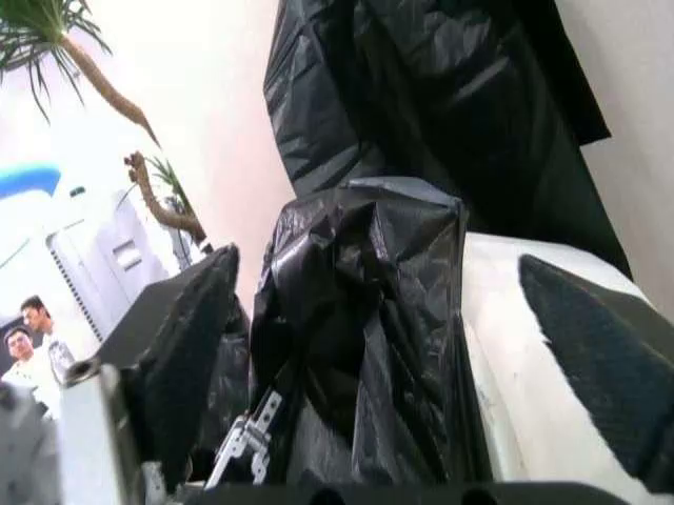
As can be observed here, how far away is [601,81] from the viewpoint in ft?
1.014

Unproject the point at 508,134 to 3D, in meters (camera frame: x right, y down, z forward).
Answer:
(0.168, -0.088, 0.330)

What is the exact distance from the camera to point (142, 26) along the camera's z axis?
65.0 cm

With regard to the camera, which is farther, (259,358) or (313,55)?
(313,55)

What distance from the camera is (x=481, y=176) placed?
0.376 metres

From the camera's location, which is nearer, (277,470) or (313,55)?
(277,470)

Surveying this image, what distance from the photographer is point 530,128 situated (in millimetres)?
313

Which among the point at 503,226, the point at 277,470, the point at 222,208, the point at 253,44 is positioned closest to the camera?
the point at 277,470

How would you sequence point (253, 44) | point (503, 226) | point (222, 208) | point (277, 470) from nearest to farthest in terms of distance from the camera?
point (277, 470) → point (503, 226) → point (253, 44) → point (222, 208)

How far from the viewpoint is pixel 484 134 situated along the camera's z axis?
34.7cm

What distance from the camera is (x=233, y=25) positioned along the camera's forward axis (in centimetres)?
53.5

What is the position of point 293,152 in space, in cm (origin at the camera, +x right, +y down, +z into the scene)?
(-4.8, -9.2, 40.5)

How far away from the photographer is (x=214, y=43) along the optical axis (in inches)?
22.38

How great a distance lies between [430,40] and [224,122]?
1.323 feet

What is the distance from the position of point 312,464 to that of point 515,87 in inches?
11.91

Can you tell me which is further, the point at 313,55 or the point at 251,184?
the point at 251,184

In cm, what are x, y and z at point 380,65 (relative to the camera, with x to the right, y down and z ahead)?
(5.3, -16.2, 39.0)

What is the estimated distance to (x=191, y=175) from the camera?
73.1 centimetres

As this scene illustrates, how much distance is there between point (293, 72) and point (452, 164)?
203 mm

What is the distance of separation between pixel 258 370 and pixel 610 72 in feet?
1.203

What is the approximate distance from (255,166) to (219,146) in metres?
0.093

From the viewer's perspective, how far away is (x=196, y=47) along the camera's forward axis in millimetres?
596

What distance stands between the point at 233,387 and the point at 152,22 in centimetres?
55.5
